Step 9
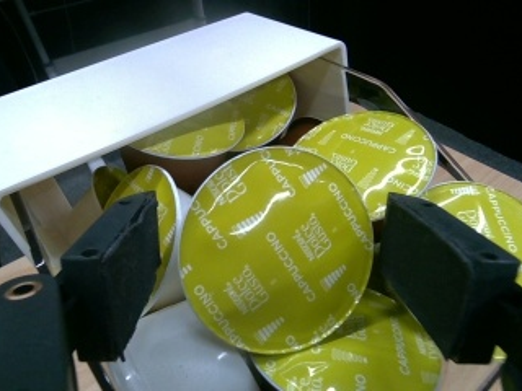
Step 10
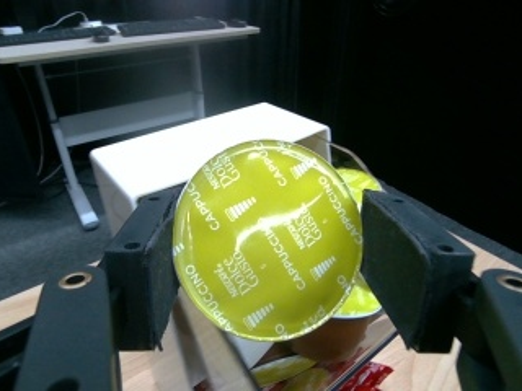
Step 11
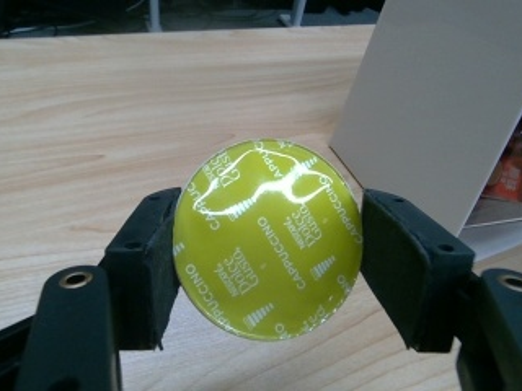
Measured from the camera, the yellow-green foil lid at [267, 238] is 0.083 m away.
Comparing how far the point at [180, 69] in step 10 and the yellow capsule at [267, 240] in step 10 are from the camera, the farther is the point at [180, 69] in step 10.
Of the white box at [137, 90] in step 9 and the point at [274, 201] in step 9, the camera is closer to the point at [274, 201] in step 9.
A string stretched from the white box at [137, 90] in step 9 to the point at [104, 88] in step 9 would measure 0.013 m.
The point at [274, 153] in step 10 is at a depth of 0.090 m.
